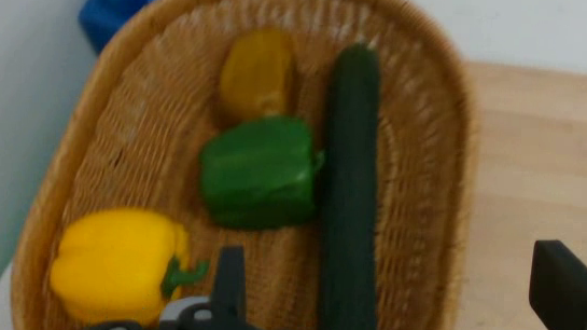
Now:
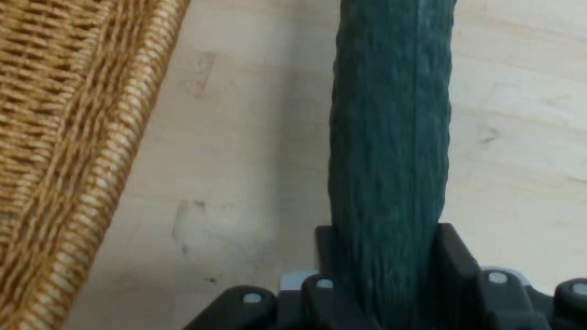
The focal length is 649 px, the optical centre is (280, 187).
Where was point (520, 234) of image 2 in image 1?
out of view
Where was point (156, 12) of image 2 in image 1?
[464, 191]
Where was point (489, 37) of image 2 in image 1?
out of view
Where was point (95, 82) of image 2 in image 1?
[398, 215]
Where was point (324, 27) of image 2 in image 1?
[522, 168]
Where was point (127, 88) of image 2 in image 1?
[457, 232]
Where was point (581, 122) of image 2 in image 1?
out of view
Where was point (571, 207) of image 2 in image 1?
out of view
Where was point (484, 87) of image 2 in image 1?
out of view
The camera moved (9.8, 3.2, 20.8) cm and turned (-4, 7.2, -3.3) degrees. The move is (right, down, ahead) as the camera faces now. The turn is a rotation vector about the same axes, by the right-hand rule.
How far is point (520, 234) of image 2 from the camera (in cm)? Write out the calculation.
Same point in image 1: out of view, so can't triangulate
Estimated depth ≈ 26.3 cm
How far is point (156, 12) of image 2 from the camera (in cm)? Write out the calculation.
Same point in image 1: (464, 191)
Lens distortion: small
Corrected for the turn = (464, 191) rotated by (4, -7.2, 3.3) degrees = (379, 154)
Disparity in x = 379 - 156 = 223 px
Pixels from centre = 379 - 280 = 99 px
Depth = (focal length × move right - pixels from centre × move ahead) / disparity = (649 × 9.8 - 99 × 20.8) / 223 = (6360.2 - 2059.2) / 223 = 4301 / 223 = 19.3 cm
